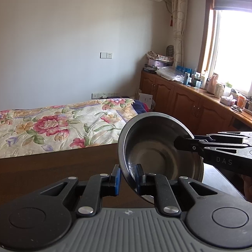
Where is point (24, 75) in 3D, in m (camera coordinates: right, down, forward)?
(-1.277, -0.661, 1.434)

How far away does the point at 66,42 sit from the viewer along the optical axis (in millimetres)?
1486

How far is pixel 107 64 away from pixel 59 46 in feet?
2.284

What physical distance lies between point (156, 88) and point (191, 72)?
51.6 centimetres

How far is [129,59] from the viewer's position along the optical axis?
6.380 ft

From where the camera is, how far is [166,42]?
6.557ft

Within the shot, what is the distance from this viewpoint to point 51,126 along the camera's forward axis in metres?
0.907

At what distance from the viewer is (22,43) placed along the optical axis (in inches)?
48.31

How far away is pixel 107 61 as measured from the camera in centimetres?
183.6

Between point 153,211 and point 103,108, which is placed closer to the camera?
point 153,211

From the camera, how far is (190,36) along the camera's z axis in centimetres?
156.2

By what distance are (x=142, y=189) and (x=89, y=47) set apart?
193.9 centimetres

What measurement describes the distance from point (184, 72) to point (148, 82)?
0.542m

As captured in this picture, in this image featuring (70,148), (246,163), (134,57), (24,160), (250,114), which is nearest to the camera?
(246,163)

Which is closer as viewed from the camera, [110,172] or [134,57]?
[110,172]

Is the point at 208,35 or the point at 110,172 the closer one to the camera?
the point at 110,172

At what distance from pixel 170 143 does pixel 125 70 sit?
197.3 cm

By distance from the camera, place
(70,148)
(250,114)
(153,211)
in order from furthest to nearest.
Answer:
(250,114), (70,148), (153,211)

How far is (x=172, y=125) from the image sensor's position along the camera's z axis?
20.5cm

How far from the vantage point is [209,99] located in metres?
1.152

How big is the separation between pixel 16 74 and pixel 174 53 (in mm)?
2102

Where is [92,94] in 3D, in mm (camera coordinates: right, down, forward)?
(-475, -449, 1977)

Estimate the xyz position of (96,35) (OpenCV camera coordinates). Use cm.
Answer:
(-38.5, -116.9, 160.3)
